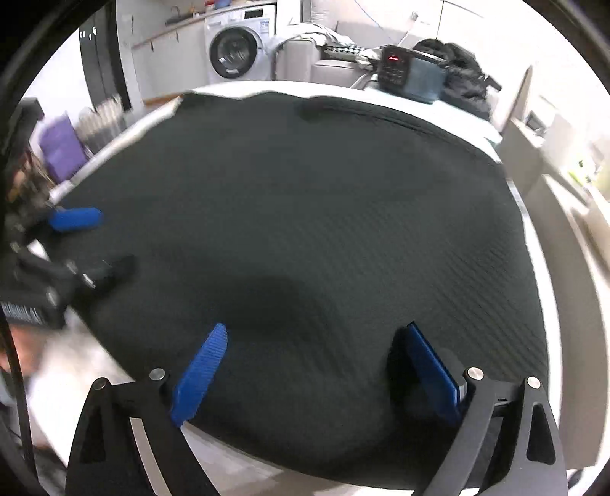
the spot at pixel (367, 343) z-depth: 12.4 centimeters
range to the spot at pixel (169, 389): 6.3 centimeters
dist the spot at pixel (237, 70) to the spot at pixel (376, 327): 228.4 centimeters
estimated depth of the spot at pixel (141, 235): 16.6 centimeters
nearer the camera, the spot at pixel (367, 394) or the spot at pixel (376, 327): the spot at pixel (367, 394)
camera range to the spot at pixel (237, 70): 146.7 centimeters
